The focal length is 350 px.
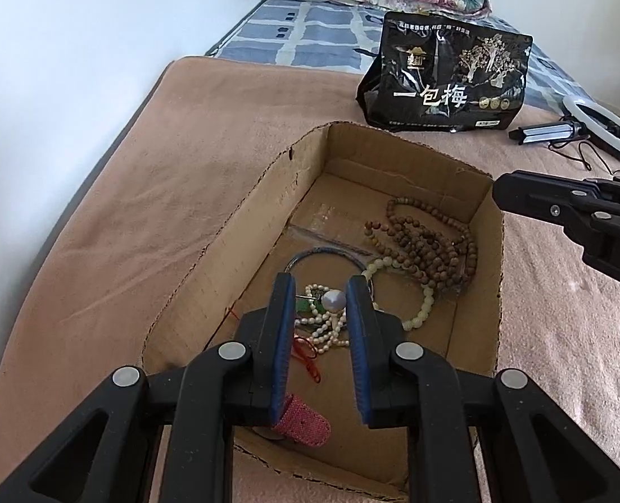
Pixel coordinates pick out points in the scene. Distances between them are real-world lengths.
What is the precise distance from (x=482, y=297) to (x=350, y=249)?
111 millimetres

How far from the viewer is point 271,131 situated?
38.0cm

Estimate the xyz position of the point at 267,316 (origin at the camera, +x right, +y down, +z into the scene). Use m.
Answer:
(-0.012, 0.019, 0.098)

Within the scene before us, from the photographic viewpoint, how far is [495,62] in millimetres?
355

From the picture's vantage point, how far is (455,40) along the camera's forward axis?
1.082 feet

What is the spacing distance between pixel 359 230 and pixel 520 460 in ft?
0.826

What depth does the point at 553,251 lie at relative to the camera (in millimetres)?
299

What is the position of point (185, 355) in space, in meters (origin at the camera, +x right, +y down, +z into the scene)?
(-0.075, 0.065, 0.196)

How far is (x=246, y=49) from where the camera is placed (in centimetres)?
57.0

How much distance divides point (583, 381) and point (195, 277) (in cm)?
31.3

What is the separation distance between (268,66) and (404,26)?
0.243 m

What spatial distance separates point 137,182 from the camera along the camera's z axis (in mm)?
312

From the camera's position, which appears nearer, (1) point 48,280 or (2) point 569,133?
(1) point 48,280

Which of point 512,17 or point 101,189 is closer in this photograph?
point 101,189

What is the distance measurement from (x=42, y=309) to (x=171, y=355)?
14.2 centimetres

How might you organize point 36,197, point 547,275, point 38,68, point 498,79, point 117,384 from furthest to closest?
point 498,79 > point 547,275 > point 36,197 > point 38,68 > point 117,384

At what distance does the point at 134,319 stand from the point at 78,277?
2.69 inches

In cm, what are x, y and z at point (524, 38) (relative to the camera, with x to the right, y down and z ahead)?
(29.0, -27.2, 33.0)

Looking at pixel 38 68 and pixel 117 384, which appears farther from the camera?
pixel 38 68

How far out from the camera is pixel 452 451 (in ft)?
0.166

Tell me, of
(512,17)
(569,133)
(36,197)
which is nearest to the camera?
(36,197)

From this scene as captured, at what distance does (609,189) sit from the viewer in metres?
0.128

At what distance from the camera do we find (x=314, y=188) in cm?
31.8
